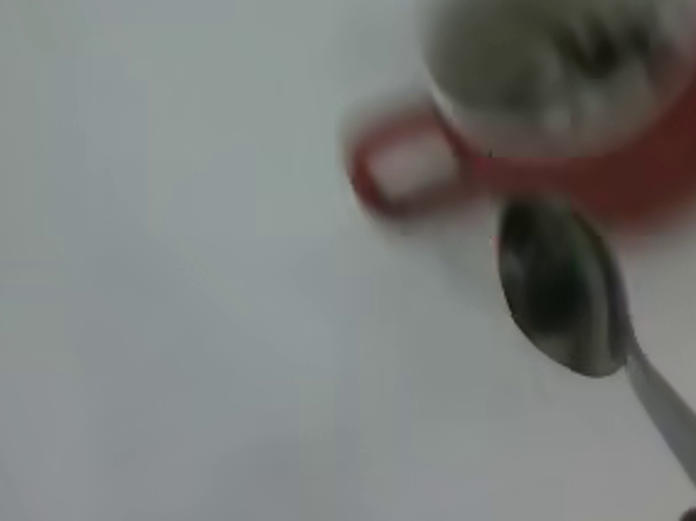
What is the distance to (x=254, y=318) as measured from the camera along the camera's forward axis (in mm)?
527

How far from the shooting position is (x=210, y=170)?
1.820ft

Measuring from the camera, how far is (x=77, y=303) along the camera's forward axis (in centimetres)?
55.9

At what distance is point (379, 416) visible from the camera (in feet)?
1.628

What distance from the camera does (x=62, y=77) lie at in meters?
0.598

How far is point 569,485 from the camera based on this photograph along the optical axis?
464 millimetres

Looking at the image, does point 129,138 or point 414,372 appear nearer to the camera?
point 414,372

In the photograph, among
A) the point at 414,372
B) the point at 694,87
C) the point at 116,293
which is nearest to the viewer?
the point at 694,87

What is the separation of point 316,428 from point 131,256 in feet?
0.344

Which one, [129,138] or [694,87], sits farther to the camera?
[129,138]

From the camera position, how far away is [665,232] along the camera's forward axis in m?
0.479

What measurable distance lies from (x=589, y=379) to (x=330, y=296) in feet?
0.313

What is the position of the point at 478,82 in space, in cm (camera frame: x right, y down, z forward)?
(3.7, -5.1, 42.7)

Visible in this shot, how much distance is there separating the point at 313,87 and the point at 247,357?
104mm

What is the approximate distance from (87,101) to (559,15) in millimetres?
229

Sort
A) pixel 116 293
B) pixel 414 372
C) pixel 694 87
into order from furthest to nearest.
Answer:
pixel 116 293 > pixel 414 372 > pixel 694 87

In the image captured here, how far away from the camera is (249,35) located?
0.568m

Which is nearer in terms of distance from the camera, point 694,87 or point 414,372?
point 694,87

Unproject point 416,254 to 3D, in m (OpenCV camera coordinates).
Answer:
(0.023, -0.002, 0.510)

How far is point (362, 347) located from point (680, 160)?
12.4 centimetres

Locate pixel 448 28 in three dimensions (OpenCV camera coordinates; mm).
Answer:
(29, -67, 434)

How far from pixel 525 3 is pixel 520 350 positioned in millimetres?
115

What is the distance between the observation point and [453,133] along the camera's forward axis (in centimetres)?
42.8
